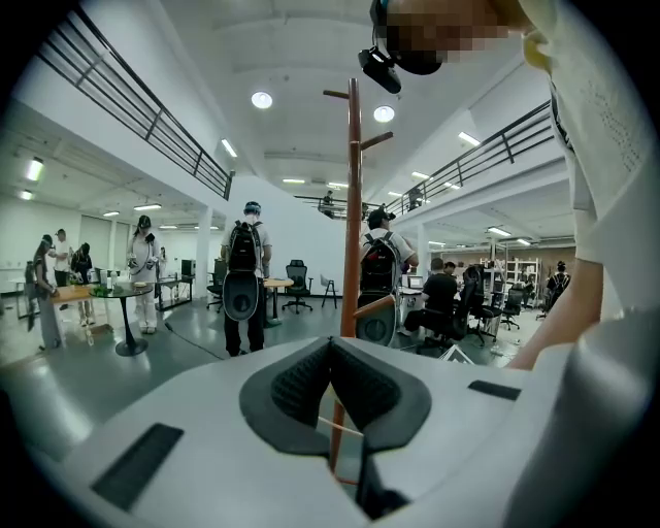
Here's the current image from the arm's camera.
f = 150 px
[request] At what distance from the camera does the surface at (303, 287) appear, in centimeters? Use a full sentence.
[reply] Seen from the camera, the surface at (303, 287) lies at a depth of 394.3 centimeters.
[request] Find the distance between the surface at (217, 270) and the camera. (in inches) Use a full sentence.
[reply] The surface at (217, 270) appears at a camera distance of 139.9 inches.
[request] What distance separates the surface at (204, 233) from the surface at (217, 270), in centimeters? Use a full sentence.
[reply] distance from the surface at (204, 233) to the surface at (217, 270) is roughly 107.3 centimeters
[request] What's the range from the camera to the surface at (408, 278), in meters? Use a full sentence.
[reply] The range from the camera to the surface at (408, 278) is 2.576 meters.
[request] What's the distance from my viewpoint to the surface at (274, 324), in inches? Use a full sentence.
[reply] The range from the camera to the surface at (274, 324) is 102.3 inches.
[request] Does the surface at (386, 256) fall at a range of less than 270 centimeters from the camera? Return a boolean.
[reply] true
